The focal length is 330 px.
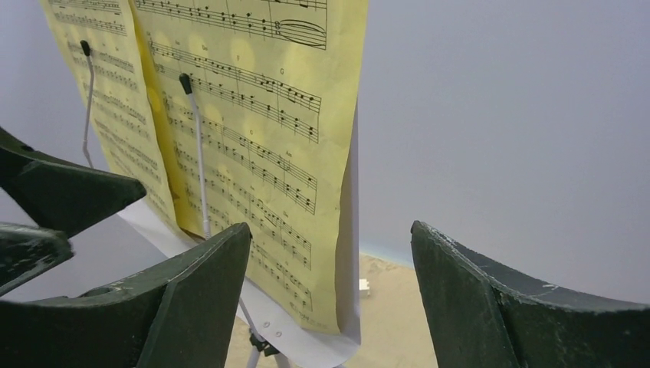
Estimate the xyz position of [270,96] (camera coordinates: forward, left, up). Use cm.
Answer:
(16.8, 3.0, 4.6)

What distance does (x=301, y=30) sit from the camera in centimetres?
13.7

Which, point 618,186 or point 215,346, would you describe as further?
point 618,186

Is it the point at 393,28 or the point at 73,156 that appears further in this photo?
the point at 73,156

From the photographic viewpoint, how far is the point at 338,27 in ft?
0.408

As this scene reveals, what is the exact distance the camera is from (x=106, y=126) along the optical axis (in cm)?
35.9

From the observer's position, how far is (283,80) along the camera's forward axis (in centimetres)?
15.6

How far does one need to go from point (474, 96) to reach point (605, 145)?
226 mm

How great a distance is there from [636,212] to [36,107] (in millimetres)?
1138

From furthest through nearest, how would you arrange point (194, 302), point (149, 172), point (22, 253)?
point (149, 172), point (22, 253), point (194, 302)

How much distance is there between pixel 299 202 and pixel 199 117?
103 mm

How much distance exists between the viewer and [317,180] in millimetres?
163

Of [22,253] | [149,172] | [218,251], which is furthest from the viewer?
[149,172]

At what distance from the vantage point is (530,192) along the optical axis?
2.138 feet

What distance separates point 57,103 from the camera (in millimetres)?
672

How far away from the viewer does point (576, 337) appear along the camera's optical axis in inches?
2.02

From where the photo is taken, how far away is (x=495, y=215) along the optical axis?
2.339 ft

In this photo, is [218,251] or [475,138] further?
[475,138]

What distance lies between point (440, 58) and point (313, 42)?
551 mm

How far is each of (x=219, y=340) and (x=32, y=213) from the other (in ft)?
0.645

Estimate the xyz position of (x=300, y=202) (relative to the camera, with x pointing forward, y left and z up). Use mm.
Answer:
(181, 17, -7)

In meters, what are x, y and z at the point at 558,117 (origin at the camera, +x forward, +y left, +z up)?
(0.568, -0.392, 0.122)

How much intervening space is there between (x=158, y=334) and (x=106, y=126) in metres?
0.368
